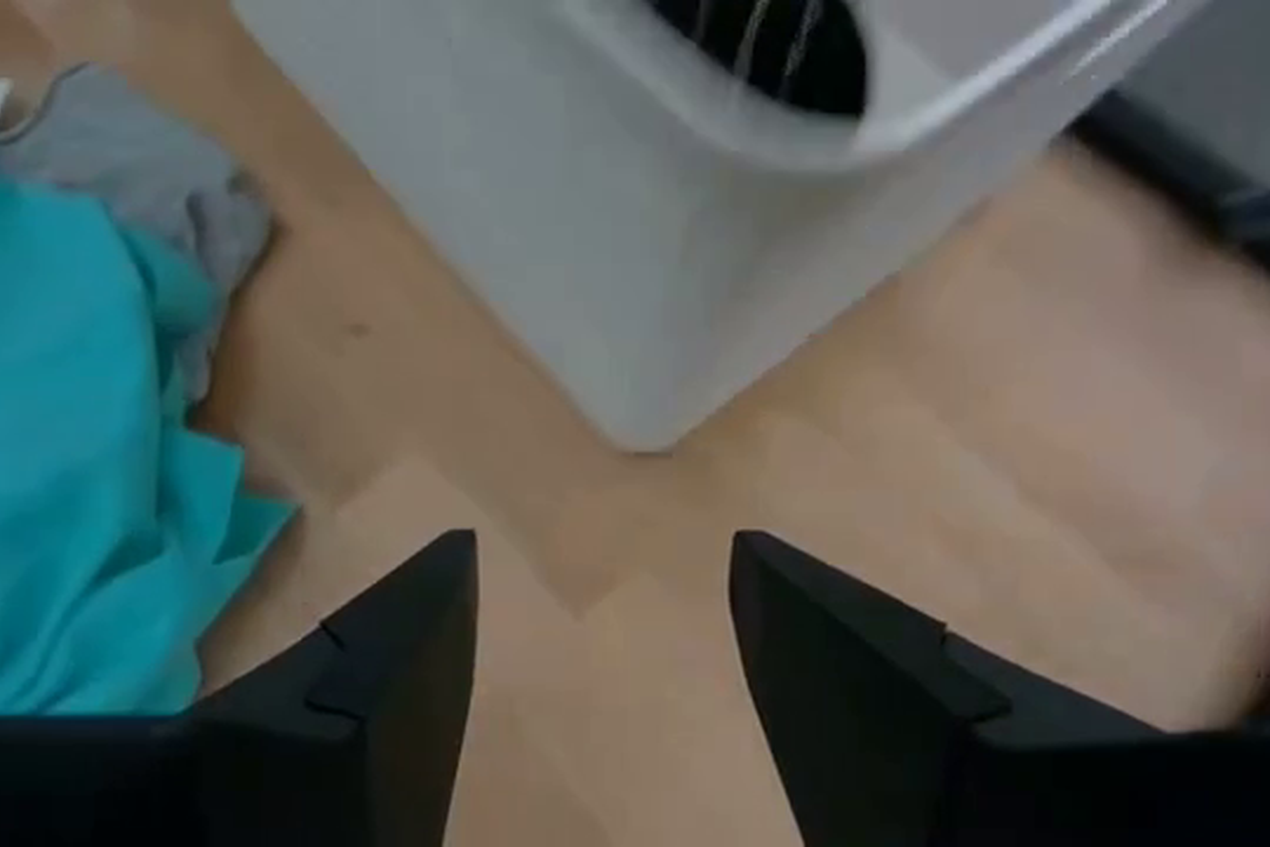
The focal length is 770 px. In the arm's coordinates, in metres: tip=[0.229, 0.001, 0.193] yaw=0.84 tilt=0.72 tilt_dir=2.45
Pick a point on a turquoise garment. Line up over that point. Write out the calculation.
Turquoise garment: pixel (22, 532)
Going straight down, the gripper lands at: (577, 656)
Gap right in the image ≈ -0.185 m
Gap up in the image ≈ 0.034 m
Image right, in the arm's axes = (cos(yaw), sin(yaw)) = (cos(0.84), sin(0.84)) = (0.667, 0.745)
Image up, in the arm's axes = (-sin(yaw), cos(yaw)) = (-0.745, 0.667)
Move = gap right × image right + gap up × image up = -0.185 × (0.667, 0.745) + 0.034 × (-0.745, 0.667) = (-0.149, -0.115) m
Target = tip + move = (0.229, 0.001) + (-0.149, -0.115) = (0.080, -0.114) m
Distance to move = √((-0.149)² + (-0.115)²) = 0.188 m
Lined up already (within 0.02 m)? 0.188 ≥ 0.02, so no
